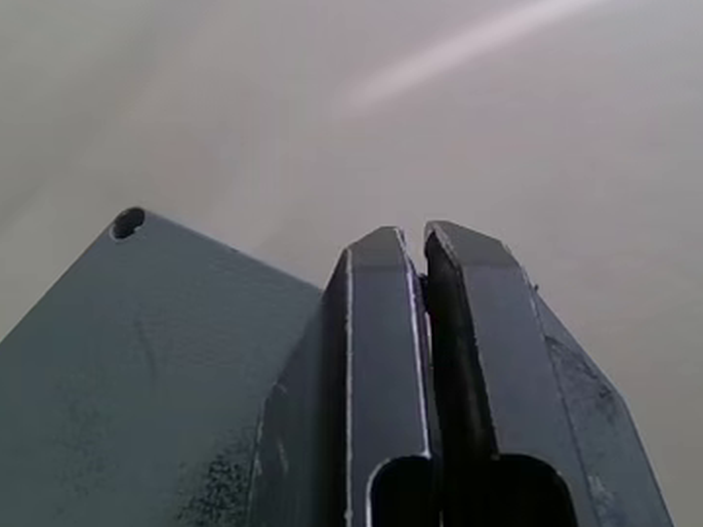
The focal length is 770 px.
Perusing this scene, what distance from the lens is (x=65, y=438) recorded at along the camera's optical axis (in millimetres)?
124

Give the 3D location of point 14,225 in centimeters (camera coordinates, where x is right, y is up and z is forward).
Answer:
(-12.0, 1.4, 27.3)

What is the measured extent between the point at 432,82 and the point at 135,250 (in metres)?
0.117

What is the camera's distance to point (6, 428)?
12.9 centimetres

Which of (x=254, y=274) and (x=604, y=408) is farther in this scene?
(x=254, y=274)

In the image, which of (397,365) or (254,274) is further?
(254,274)

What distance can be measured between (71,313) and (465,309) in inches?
3.49

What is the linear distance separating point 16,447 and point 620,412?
99 mm

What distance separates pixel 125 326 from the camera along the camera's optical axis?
132 millimetres

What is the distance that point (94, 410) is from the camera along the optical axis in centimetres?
12.4

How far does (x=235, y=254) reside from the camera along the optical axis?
13.3 cm

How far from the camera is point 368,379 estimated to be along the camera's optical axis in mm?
68

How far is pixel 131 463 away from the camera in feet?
0.379

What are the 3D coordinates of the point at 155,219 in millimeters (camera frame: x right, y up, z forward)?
(-37, 9, 146)

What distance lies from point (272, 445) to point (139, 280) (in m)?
0.079

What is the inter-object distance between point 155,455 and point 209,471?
0.035 feet

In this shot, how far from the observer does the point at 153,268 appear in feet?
0.454

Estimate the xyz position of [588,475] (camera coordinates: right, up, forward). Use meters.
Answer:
(0.019, -0.017, 0.062)

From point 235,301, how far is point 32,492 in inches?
1.65

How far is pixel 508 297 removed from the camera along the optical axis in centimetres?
7.5

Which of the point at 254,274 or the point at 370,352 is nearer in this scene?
the point at 370,352
